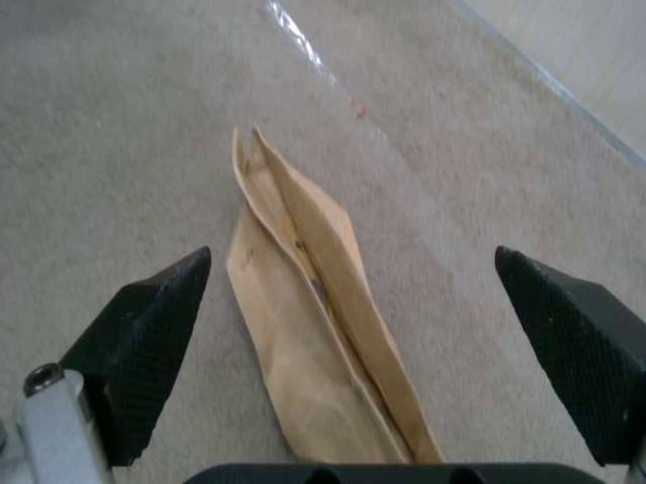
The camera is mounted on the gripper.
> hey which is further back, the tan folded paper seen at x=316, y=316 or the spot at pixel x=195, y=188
The spot at pixel x=195, y=188
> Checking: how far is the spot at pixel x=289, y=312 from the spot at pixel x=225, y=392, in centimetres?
Approx. 5.5 cm
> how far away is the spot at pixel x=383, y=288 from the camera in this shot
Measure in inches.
Approx. 11.1 in
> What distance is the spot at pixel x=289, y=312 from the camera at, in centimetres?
Approx. 22.4 cm
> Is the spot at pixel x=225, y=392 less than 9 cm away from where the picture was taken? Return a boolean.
False
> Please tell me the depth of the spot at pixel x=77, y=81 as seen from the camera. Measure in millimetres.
Approx. 293 mm
